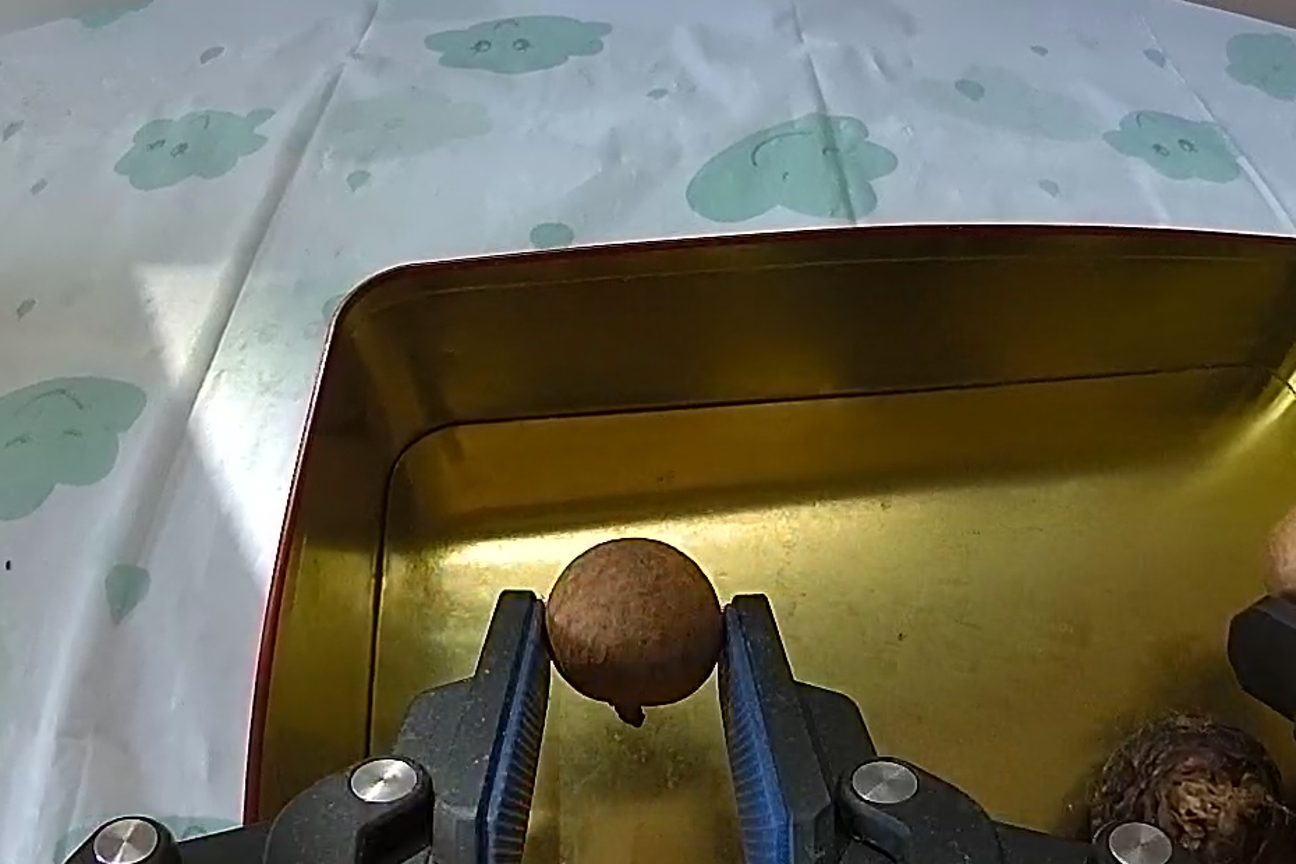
Suppose the image is mirrored so that its left and right trade places. Is the square gold metal tin at <999, 466> then on the right or left side?
Left.

After the rough brown round fruit at <636, 630> and the dark wrinkled ball at <1200, 781> trade places, the rough brown round fruit at <636, 630> ends up on which side of where it started in the image, right or left?
Right.

From the camera's view, is it untrue that the dark wrinkled ball at <1200, 781> is not to the right of the rough brown round fruit at <636, 630>?
Yes.

Reading the photo as a north-up map, which of the rough brown round fruit at <636, 630> or the dark wrinkled ball at <1200, 781> would you reach first when walking in from its southern edge?
The dark wrinkled ball.

Which half of a mirrored copy of this photo contains the part of the square gold metal tin at <999, 466>, left or right?
Left.

